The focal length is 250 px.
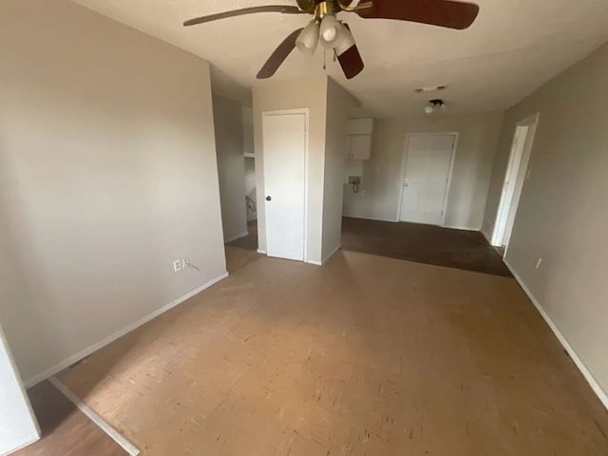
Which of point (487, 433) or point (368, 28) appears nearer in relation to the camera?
point (487, 433)

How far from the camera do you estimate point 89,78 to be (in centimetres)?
177

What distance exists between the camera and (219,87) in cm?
359

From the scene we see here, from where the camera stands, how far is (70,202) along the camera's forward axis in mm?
1747

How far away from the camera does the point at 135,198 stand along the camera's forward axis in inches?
84.0

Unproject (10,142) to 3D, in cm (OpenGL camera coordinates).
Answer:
(-169, 50, -146)

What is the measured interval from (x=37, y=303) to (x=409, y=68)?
144 inches

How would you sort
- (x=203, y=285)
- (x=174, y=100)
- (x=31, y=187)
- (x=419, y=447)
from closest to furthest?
(x=419, y=447) → (x=31, y=187) → (x=174, y=100) → (x=203, y=285)

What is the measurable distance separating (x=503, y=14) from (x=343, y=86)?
1933 millimetres

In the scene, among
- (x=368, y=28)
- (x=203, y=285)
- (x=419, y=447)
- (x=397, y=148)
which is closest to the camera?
(x=419, y=447)

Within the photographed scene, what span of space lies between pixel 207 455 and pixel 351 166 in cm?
583

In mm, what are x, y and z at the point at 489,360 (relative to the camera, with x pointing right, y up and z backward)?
(1391, -992, -1904)

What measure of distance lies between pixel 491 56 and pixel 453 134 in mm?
3331

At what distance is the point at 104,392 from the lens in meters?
1.63

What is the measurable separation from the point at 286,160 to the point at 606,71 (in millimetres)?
2991

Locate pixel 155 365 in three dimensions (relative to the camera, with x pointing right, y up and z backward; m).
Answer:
(-1.08, -1.00, -1.85)

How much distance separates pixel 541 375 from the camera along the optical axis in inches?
70.1

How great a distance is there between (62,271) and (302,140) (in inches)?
104

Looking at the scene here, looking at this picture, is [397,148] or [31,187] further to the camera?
[397,148]

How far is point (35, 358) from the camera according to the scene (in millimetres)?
1673

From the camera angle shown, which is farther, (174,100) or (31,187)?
(174,100)

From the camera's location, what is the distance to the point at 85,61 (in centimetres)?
174

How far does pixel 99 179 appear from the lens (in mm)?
1885
